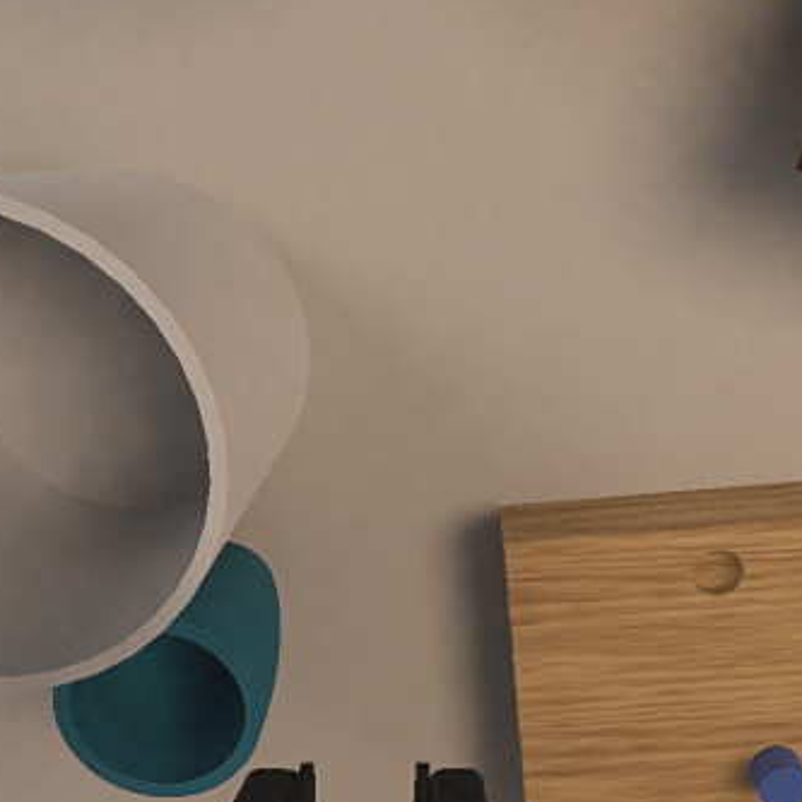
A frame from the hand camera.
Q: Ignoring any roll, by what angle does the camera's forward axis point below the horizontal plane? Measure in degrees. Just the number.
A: 74
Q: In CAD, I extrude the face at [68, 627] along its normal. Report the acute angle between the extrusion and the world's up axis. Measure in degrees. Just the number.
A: 90
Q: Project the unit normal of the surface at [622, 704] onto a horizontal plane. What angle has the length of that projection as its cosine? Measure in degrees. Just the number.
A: 90
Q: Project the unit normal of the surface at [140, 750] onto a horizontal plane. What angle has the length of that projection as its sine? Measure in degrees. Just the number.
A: 88
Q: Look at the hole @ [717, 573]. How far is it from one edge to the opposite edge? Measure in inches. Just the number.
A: 0.5
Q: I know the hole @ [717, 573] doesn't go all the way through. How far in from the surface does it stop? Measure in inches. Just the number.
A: 0.2
